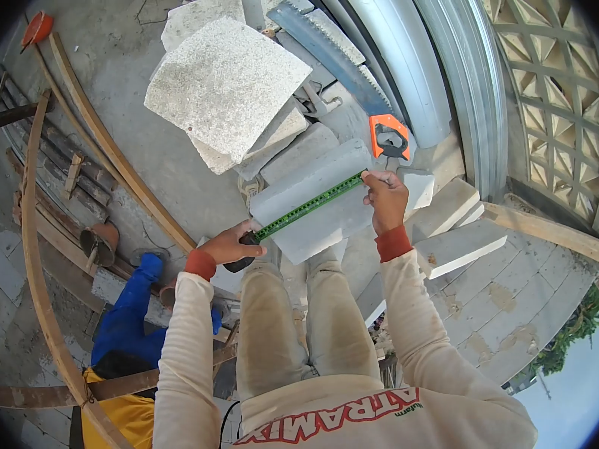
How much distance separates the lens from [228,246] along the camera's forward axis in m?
0.415

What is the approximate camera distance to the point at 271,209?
50.3cm

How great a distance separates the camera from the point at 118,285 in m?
1.080

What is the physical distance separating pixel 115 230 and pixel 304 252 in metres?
1.125

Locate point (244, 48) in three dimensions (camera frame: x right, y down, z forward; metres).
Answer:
(-0.084, -0.269, 0.269)

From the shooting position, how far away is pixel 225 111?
1.043 feet

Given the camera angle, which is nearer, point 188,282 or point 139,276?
point 188,282

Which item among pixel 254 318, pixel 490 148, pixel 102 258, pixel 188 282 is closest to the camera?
pixel 188 282

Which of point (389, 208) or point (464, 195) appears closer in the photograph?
point (389, 208)

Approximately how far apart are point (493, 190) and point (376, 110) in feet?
4.039

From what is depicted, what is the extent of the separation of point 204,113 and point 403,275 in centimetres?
43.2

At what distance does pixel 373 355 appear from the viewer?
474 millimetres

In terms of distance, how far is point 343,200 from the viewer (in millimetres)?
532

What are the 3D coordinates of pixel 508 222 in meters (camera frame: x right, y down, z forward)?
(1.384, -0.025, 1.053)

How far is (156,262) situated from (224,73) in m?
1.133

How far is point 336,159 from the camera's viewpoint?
0.474m

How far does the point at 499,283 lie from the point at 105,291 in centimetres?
254.4

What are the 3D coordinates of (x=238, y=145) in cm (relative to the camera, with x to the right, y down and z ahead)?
(-9.9, -12.8, 34.9)

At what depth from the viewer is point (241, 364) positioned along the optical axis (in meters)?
0.448

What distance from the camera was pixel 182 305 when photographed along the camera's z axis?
1.082ft

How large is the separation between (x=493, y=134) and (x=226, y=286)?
1.612 metres

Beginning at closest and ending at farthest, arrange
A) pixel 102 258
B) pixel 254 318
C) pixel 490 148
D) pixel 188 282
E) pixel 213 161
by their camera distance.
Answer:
pixel 188 282, pixel 213 161, pixel 254 318, pixel 490 148, pixel 102 258
